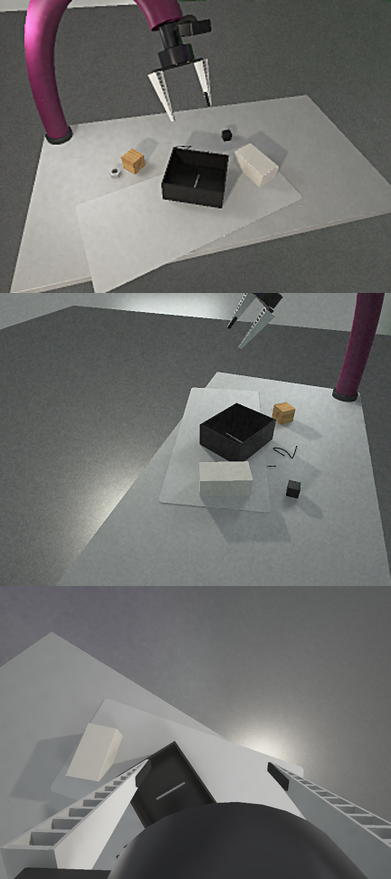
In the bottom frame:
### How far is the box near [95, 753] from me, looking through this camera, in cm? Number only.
39.2

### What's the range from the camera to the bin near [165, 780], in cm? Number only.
44.1

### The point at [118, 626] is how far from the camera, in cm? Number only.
167.1

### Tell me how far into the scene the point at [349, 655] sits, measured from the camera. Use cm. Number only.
196.1

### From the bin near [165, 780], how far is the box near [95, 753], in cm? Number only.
17.8

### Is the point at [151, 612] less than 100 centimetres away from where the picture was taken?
nope

